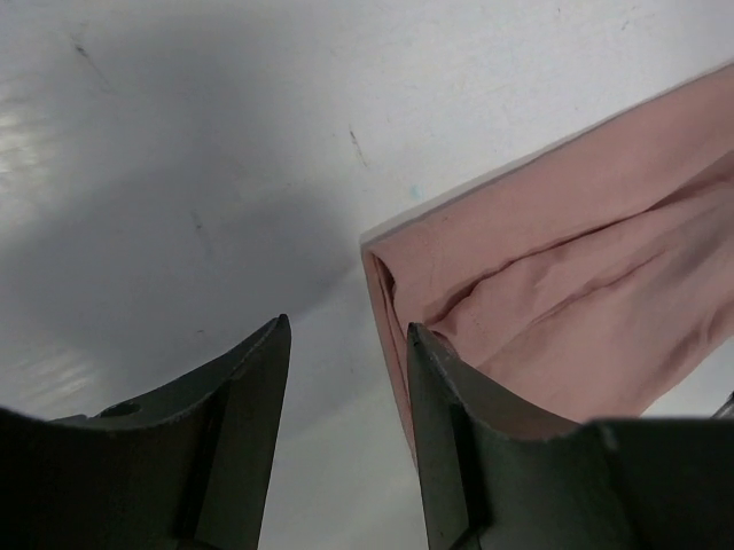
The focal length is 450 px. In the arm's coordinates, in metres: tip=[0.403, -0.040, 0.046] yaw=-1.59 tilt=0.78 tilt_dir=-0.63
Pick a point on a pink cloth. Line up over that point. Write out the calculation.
Pink cloth: at (577, 277)
Spot straight below the gripper: (309, 302)
Offset right in the image ≈ 0.156 m
Offset up in the image ≈ -0.008 m, ignoring height (the point only appears above the landing spot because of the viewpoint)
Image right, in the arm's axes = (cos(yaw), sin(yaw)) = (cos(-1.59), sin(-1.59)) = (-0.019, -1.000)
Image up, in the arm's axes = (-sin(yaw), cos(yaw)) = (1.000, -0.019)
Move = offset right × image right + offset up × image up = 0.156 × (-0.019, -1.000) + (-0.008) × (1.000, -0.019) = (-0.011, -0.156) m
New position = tip + move = (0.403, -0.040) + (-0.011, -0.156) = (0.392, -0.196) m
Length of the move = √((-0.011)² + (-0.156)²) = 0.156 m
Lined up to begin with (within 0.02 m)? 0.156 ≥ 0.02, so no
